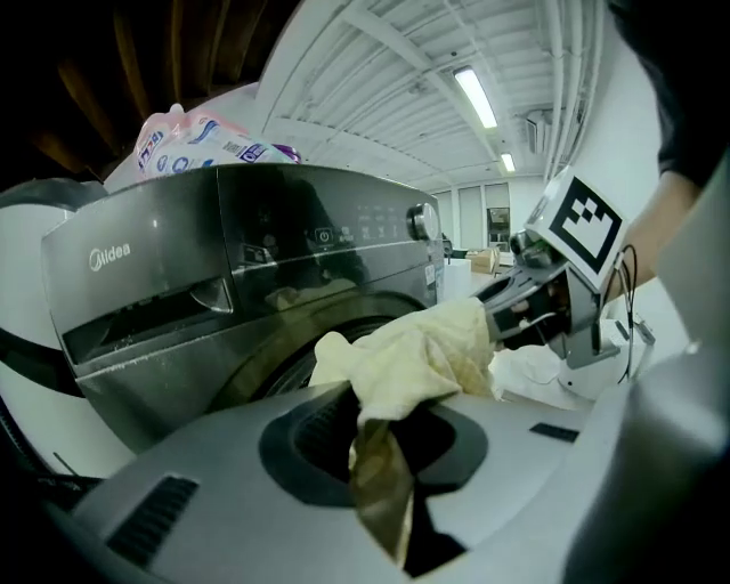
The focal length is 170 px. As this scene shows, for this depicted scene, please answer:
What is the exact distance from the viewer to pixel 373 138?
238.3 centimetres

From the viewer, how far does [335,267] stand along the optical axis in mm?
166

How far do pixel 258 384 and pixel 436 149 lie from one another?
4.259 meters

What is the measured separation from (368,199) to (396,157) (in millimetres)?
4125

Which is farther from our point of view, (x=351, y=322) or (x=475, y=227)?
(x=475, y=227)

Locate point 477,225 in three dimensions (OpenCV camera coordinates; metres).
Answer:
(3.309, -2.027, 4.373)

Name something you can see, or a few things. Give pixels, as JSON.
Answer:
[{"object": "cloth", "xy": [421, 354]}]

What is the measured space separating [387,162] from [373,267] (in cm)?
430.4

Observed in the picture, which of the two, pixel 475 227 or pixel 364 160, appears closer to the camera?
pixel 364 160

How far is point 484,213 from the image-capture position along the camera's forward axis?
13.608 ft

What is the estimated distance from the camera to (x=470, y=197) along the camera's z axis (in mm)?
4295

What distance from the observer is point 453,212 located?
4.647 metres

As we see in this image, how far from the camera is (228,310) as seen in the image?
11.1 centimetres

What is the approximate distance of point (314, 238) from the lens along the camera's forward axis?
0.149 meters

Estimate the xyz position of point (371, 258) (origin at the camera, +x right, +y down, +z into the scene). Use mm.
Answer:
(7, -41, 197)

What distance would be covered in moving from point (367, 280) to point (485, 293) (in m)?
0.139

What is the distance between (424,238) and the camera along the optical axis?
0.892 feet

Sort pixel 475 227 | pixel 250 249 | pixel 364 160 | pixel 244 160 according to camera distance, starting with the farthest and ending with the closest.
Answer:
pixel 475 227, pixel 364 160, pixel 244 160, pixel 250 249
